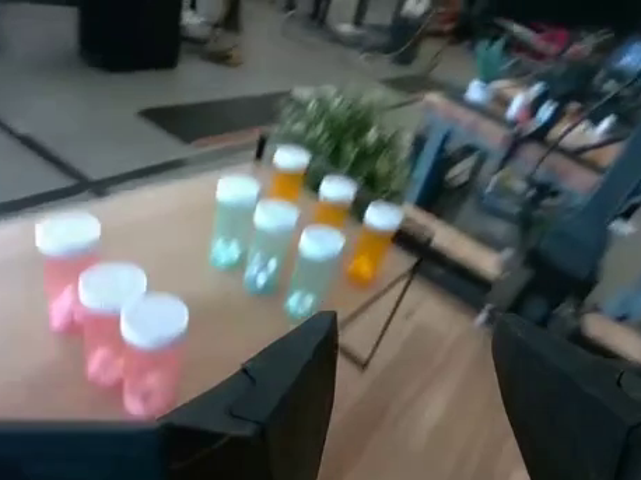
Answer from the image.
### How wide must the gripper open to fit around the white cap at (157, 314), in millimeters?
approximately 26 mm

### If I'm looking through this camera, how far away is the white cap at (157, 314), in millimeters?
approximately 194 mm

